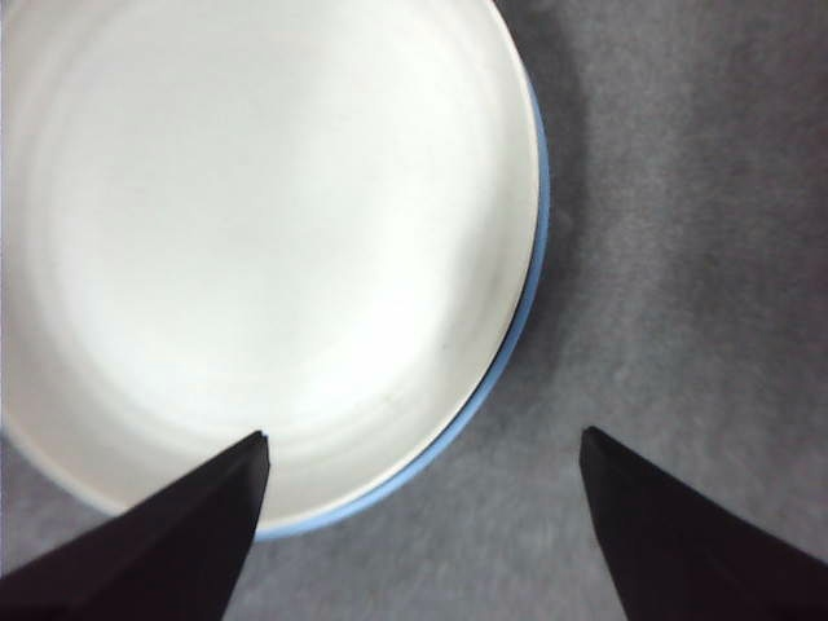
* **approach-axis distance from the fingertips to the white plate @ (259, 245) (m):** 0.10
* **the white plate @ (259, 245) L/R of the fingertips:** left
